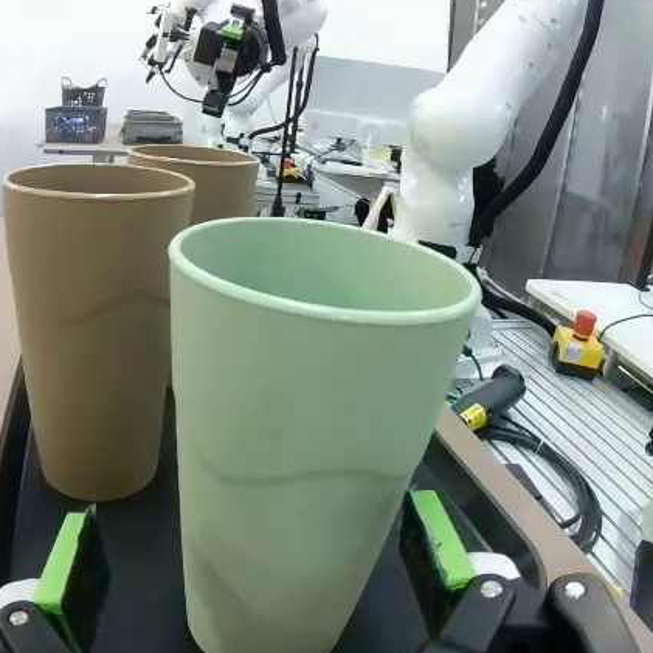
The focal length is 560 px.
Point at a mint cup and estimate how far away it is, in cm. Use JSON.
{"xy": [310, 456], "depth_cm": 13.5}
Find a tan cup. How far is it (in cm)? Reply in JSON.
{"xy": [98, 342], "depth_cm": 23.0}
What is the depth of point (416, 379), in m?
0.131
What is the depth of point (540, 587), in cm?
22.6
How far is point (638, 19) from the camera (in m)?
2.236
